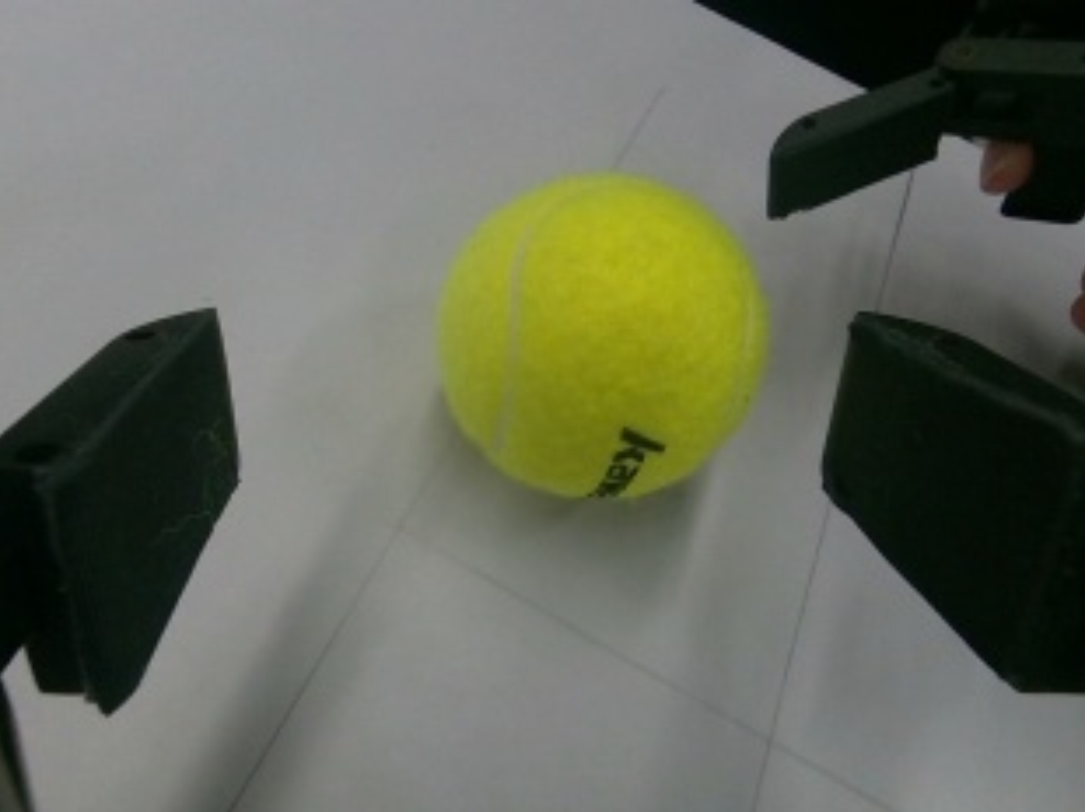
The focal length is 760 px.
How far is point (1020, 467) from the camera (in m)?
0.072
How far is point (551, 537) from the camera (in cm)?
17.4
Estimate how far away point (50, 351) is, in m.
0.164
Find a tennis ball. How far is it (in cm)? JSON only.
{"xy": [603, 306], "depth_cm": 12.9}
